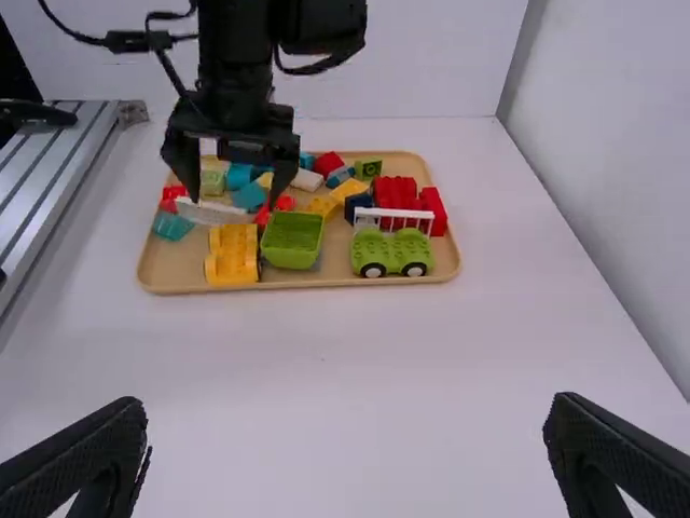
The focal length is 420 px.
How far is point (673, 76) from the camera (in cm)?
43.5
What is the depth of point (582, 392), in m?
0.408
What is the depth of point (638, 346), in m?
0.447
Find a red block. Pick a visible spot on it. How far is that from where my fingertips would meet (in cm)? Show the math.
Where the fingertips would meet: pixel (349, 419), depth ≈ 9.5 cm
Red block: pixel (327, 162), depth ≈ 61.5 cm
Ahead = object depth - fingertip depth = 61.5 - 9.5 = 52.0 cm
Right of the fingertips ≈ -2.9 cm
Down from the fingertips ≈ -18.2 cm
Total distance = √(ahead² + right² + down²) = √(52.0² + (-2.9)² + (-18.2)²) = 55.2 cm
